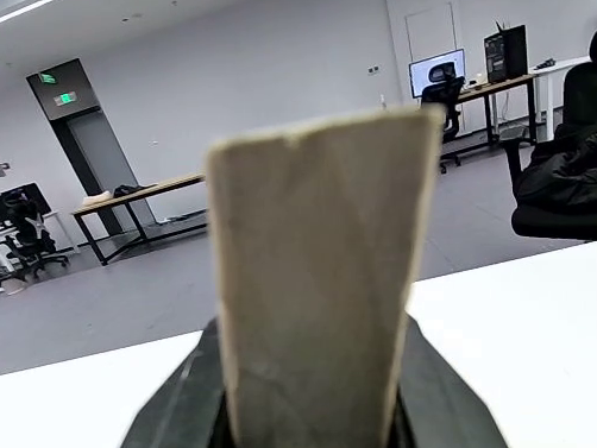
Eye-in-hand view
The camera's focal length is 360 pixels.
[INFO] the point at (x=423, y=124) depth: 4.9 centimeters
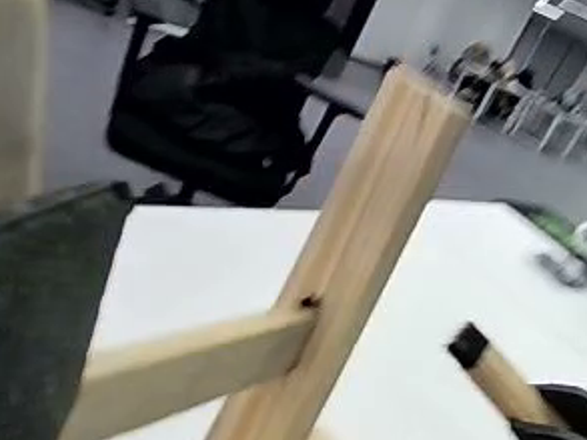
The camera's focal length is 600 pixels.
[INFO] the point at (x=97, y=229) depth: 8.9 centimeters
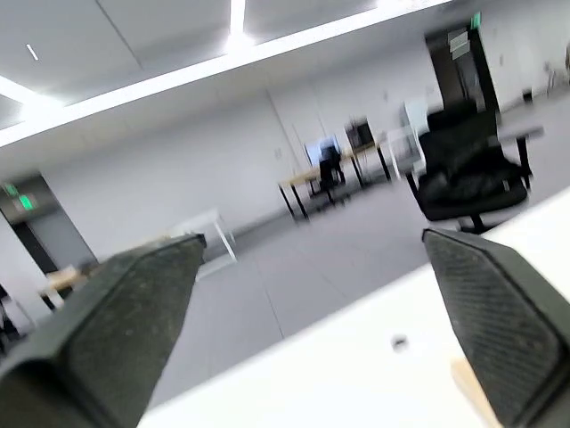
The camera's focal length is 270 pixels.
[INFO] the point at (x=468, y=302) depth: 7.0 centimeters
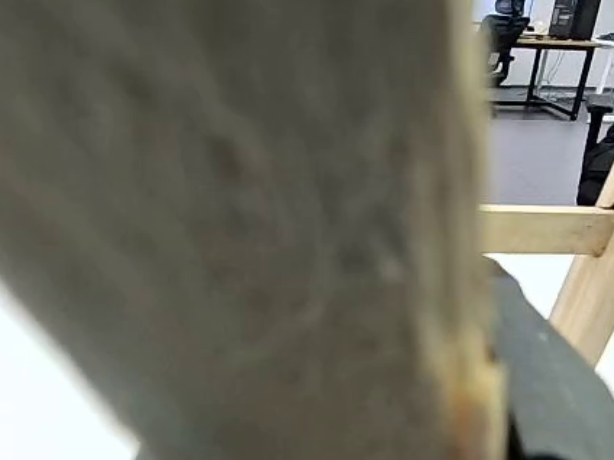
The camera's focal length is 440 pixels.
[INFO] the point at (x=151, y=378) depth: 4.9 centimeters
